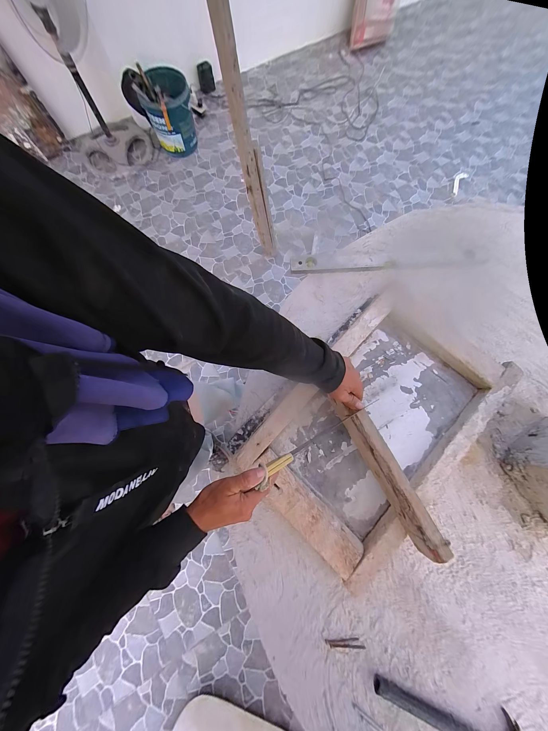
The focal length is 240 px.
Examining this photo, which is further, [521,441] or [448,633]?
[521,441]

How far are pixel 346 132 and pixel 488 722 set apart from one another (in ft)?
8.236

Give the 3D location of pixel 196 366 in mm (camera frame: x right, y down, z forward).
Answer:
(-441, 3, 1360)

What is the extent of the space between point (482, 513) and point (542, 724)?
15.98 inches

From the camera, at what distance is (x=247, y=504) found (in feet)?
1.195

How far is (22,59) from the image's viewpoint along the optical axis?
4.376 ft

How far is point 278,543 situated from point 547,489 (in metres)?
0.583

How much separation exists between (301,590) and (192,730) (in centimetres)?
104.2

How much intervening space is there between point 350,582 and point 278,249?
65.32 inches

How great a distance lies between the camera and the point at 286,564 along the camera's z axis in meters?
0.545

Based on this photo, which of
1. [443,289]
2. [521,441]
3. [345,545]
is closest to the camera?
[345,545]

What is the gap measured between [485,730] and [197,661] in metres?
1.142

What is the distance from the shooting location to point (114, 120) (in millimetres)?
1673

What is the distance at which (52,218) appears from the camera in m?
0.130

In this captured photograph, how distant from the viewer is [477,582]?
543 millimetres

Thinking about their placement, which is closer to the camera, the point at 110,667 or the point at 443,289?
the point at 443,289

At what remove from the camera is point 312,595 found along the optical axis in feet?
1.753

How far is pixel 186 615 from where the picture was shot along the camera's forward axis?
1.121 m

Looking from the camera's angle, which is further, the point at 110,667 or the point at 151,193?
the point at 151,193

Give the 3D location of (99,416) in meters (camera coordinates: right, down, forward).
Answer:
(-0.135, 0.039, 0.184)

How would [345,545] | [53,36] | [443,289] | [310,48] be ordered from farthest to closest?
[310,48]
[53,36]
[443,289]
[345,545]

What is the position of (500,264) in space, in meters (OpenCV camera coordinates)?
(0.687, -0.308, 0.726)

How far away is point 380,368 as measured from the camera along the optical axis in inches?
24.86
